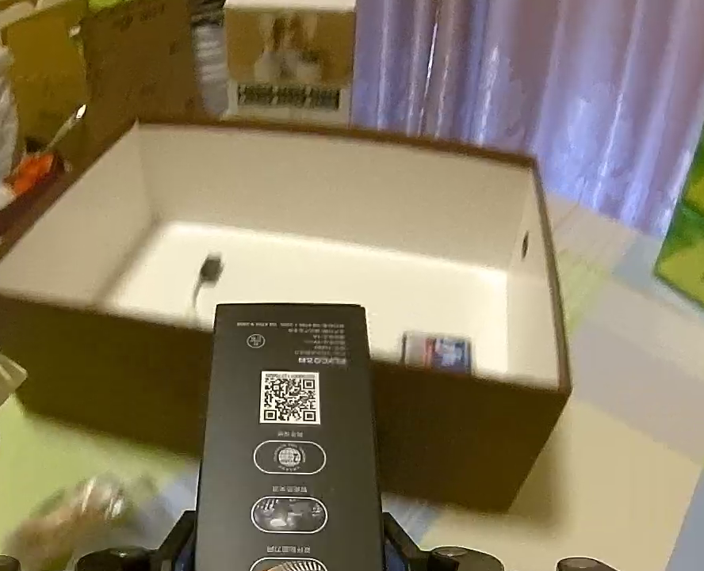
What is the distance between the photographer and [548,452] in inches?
14.77

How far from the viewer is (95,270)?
0.454m

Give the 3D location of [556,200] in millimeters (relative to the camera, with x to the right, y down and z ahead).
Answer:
(231, -101, 640)

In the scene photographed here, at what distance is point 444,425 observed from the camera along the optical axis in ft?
0.954

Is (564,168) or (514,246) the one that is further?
(564,168)

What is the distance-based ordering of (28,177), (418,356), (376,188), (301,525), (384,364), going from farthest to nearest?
(28,177)
(376,188)
(418,356)
(384,364)
(301,525)

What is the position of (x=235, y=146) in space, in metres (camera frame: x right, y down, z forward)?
(-0.095, -0.119, 0.488)

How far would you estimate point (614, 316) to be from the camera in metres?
0.490

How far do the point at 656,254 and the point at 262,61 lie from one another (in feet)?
1.498

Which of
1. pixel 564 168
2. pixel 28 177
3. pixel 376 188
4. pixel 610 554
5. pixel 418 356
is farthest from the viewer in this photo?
pixel 564 168

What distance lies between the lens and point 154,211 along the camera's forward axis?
0.543 meters

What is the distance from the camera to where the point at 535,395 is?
266 mm

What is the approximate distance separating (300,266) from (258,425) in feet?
1.262

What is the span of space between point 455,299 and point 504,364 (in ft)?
0.251

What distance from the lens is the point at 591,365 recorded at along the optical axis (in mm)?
442

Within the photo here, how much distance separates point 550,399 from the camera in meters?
0.265

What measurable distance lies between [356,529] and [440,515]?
0.804 ft

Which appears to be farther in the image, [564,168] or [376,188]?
[564,168]

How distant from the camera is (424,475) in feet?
1.056

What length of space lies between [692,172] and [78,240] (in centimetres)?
53.1

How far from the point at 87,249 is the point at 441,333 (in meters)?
0.285

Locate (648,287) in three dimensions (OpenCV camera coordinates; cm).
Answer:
(29.1, -0.7, 53.0)
